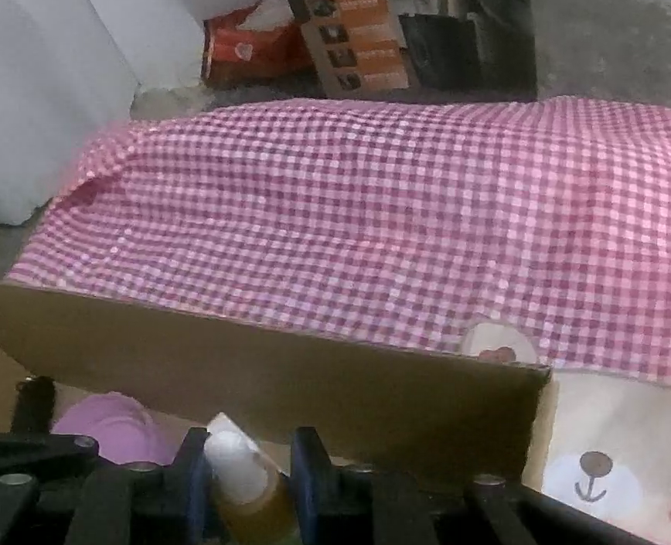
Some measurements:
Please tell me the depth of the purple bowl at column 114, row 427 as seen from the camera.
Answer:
26.0cm
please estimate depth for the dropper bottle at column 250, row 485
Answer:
11.5cm
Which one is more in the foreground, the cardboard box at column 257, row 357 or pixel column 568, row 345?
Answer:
The cardboard box at column 257, row 357
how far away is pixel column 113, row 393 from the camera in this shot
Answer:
26.4cm
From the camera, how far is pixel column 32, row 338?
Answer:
25.4cm
